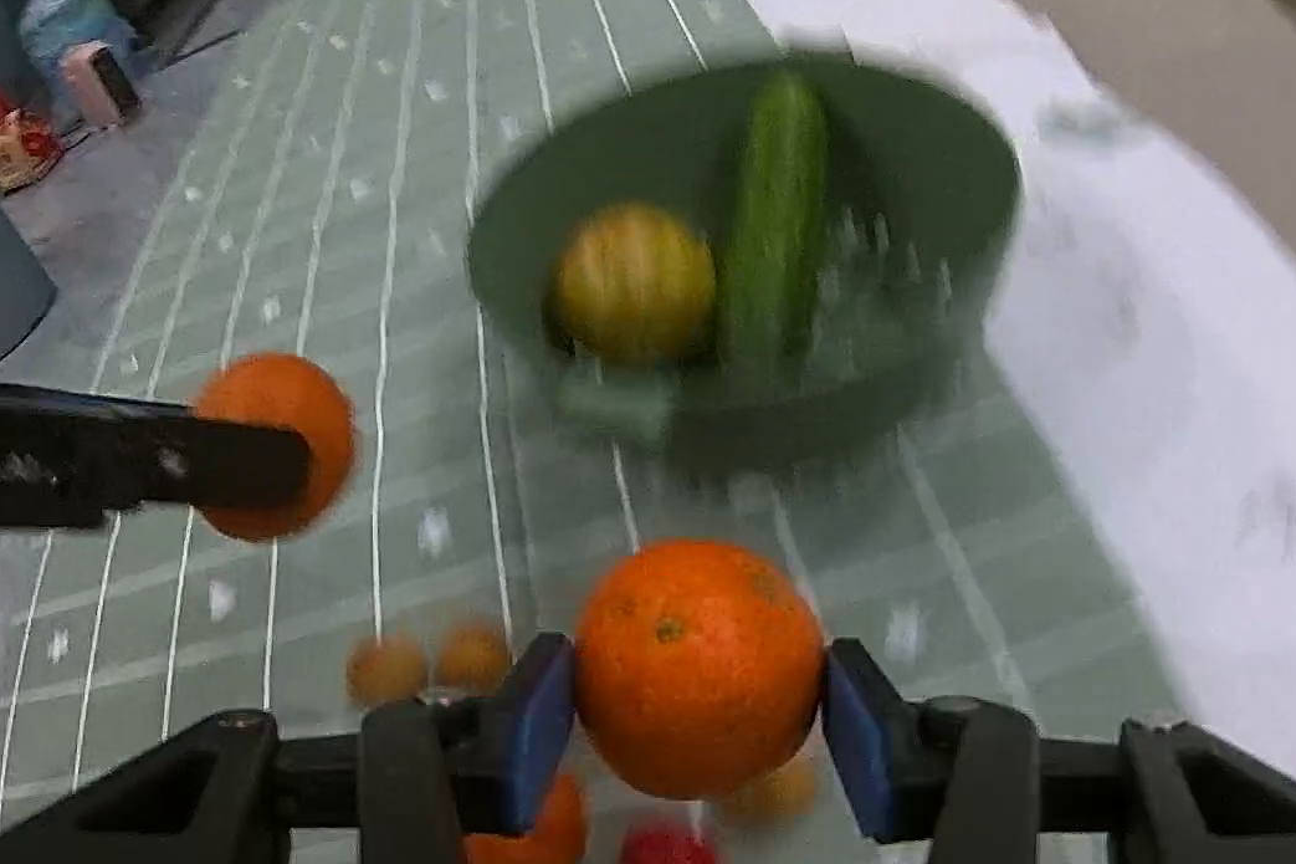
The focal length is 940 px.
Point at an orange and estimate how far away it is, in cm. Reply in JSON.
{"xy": [697, 642], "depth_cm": 13.3}
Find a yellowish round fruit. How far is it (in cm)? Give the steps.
Position in the image: (635, 271)
Opposite edges: (553, 284), (715, 284)
Size in the image = 715 - 553 = 162 px
True size ~ 5.9 cm
Distance = focal length * true size / size in the image = 940 * 5.9 / 162 = 34.2 cm
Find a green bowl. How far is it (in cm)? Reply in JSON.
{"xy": [917, 175], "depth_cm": 35.6}
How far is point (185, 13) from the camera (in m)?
2.50
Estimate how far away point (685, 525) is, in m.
0.32
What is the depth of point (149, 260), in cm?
54.1
